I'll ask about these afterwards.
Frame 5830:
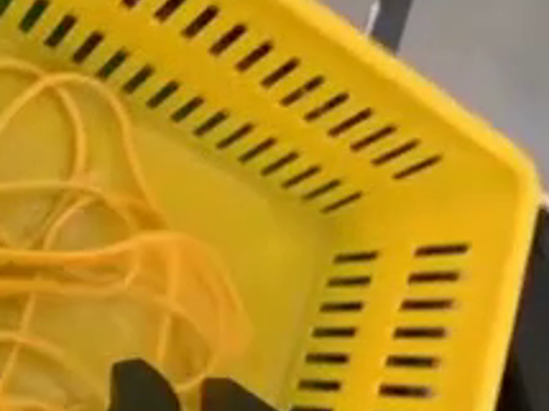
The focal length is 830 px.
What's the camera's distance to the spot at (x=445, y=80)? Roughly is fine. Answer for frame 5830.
157 centimeters
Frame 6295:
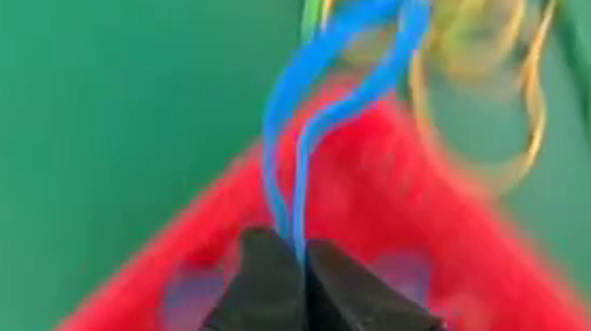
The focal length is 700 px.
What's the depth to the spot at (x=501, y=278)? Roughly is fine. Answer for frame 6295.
21 centimeters
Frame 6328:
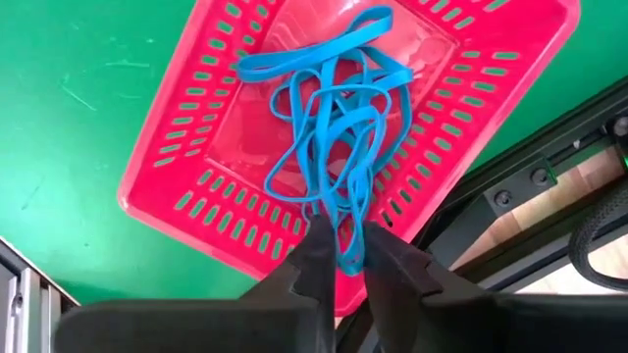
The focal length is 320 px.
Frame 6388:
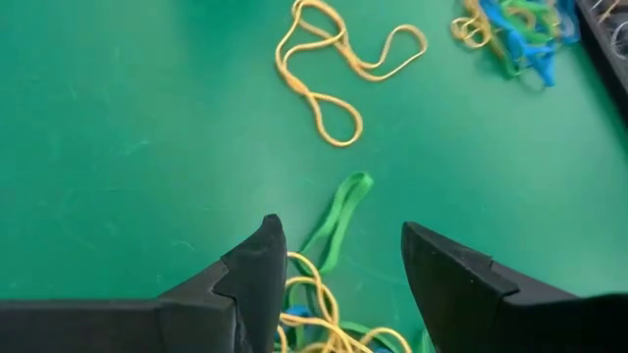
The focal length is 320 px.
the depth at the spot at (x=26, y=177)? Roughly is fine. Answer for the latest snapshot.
15 centimeters
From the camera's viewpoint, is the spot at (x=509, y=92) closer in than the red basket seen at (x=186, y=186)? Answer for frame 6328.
Yes
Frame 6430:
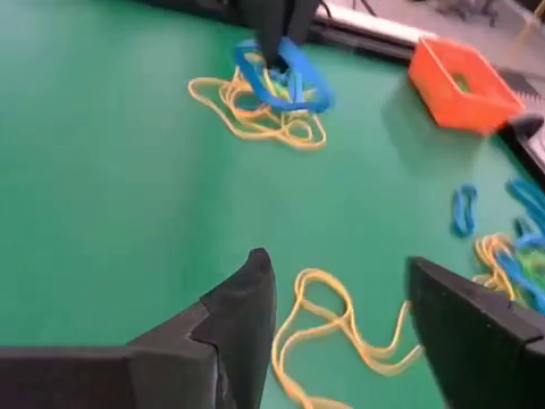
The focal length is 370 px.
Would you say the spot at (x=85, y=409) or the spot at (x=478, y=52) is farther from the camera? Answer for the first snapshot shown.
The spot at (x=478, y=52)
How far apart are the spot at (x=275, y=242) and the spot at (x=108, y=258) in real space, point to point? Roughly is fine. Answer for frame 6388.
11 centimeters
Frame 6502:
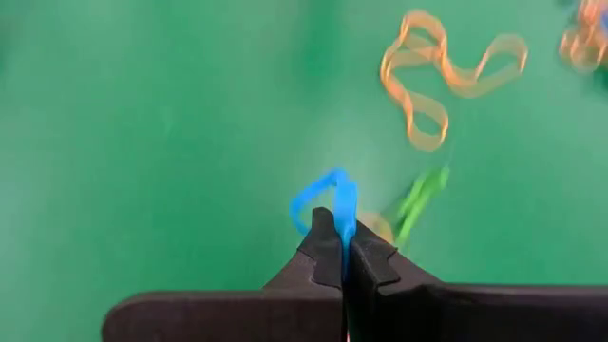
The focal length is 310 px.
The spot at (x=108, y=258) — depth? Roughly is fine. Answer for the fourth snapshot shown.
15 centimeters
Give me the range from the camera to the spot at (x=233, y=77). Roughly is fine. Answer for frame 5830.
19 centimeters
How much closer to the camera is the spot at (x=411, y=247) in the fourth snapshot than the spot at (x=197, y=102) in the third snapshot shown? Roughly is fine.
4 centimeters
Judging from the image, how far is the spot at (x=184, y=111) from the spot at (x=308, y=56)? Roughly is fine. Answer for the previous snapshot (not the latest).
22 centimeters
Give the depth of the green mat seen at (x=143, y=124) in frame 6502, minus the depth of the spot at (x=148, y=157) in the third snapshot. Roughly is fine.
10 centimeters
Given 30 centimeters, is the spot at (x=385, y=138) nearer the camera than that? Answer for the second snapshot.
Yes
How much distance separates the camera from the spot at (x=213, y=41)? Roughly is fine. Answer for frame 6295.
21 centimeters
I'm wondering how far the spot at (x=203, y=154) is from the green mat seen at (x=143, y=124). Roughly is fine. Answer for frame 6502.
5 centimeters
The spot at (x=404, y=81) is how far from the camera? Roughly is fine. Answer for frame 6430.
53 centimeters
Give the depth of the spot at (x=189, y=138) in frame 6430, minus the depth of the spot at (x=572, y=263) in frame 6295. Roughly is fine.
11 centimeters
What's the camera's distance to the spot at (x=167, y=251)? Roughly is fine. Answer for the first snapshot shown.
20 centimeters
